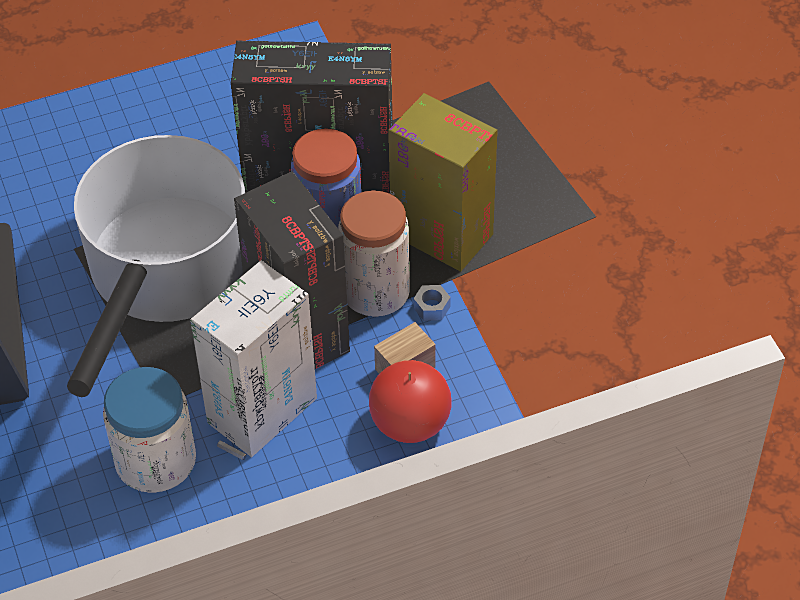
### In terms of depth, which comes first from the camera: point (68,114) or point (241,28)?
Point (68,114), by the look of it.

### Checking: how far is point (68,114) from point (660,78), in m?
About 1.29 metres apart.

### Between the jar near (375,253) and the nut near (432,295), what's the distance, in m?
Roughly 0.12 metres.

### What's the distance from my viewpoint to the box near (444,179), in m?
1.85 metres or so.

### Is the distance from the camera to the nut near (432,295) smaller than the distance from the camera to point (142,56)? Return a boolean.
true

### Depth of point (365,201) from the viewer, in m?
1.84 metres.

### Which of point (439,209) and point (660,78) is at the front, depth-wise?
Closer: point (439,209)

